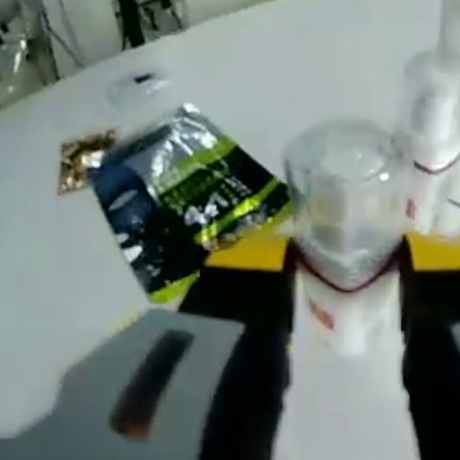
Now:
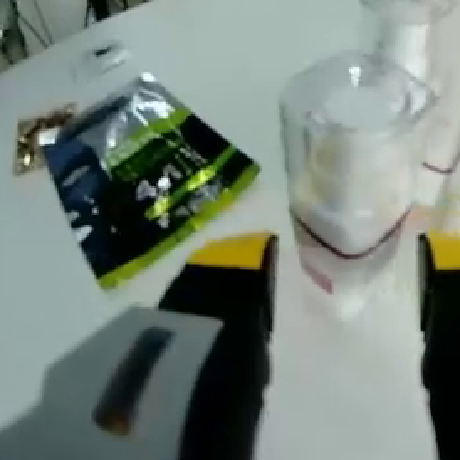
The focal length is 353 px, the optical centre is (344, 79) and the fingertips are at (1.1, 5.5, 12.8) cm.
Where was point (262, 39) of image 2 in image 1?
[297, 73]
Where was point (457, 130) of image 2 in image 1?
out of view
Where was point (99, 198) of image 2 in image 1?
[147, 222]
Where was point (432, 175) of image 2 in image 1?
[456, 210]
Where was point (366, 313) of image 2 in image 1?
[367, 347]
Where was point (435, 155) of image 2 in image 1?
out of view
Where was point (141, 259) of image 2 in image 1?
[188, 278]
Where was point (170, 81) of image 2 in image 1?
[210, 111]
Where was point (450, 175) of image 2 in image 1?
out of view
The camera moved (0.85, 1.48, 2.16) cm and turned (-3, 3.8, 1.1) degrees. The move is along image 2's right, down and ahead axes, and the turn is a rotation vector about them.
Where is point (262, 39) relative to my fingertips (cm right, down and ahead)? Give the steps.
Same point in image 1: (297, 73)
Lens distortion: too large to triangulate
Depth by eye: about 32.9 cm
Right of the camera: about -7.8 cm
Down from the camera: about -3.8 cm
Offset = (right, down, depth) - fingertips = (-7.8, -3.8, 32.9) - (1.1, 5.5, 12.8) = (-8.9, -9.3, 20.1) cm
Between the fingers? no
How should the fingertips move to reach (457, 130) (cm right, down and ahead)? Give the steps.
Same point in image 1: out of view, so can't triangulate
Depth by eye: about 14.0 cm
Right of the camera: about 4.7 cm
Down from the camera: about 2.1 cm
Offset = (right, down, depth) - fingertips = (4.7, 2.1, 14.0) - (1.1, 5.5, 12.8) = (3.6, -3.4, 1.2) cm
Between the fingers? no
